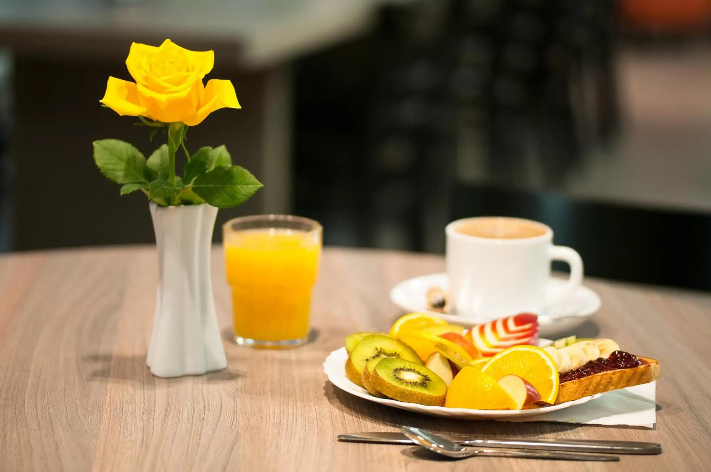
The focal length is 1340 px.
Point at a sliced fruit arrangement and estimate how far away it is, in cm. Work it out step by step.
Location: (488, 364)
Opposite edges: (347, 360), (658, 370)
Apparent size = sqrt((658 - 347)**2 + (370 - 360)**2) = 311 px
Actual size ~ 21.1 cm
Distance = focal length * actual size / apparent size = 1340 * 21.1 / 311 = 90.9 cm
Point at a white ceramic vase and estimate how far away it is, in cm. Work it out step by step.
Location: (184, 294)
Opposite edges: (183, 206), (185, 374)
Apparent size = sqrt((185 - 183)**2 + (374 - 206)**2) = 168 px
Actual size ~ 12.1 cm
Distance = focal length * actual size / apparent size = 1340 * 12.1 / 168 = 96.5 cm
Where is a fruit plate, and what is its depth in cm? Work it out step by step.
Location: (353, 389)
Opposite edges: (325, 374), (596, 397)
Apparent size = sqrt((596 - 325)**2 + (397 - 374)**2) = 272 px
Actual size ~ 18.4 cm
Distance = focal length * actual size / apparent size = 1340 * 18.4 / 272 = 90.6 cm
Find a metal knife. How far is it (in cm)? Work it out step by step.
Location: (520, 443)
Opposite edges: (338, 438), (659, 446)
Apparent size = sqrt((659 - 338)**2 + (446 - 438)**2) = 321 px
Actual size ~ 20.3 cm
Distance = focal length * actual size / apparent size = 1340 * 20.3 / 321 = 84.7 cm
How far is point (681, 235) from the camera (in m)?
1.265
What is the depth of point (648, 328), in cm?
111.5
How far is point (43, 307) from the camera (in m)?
1.127
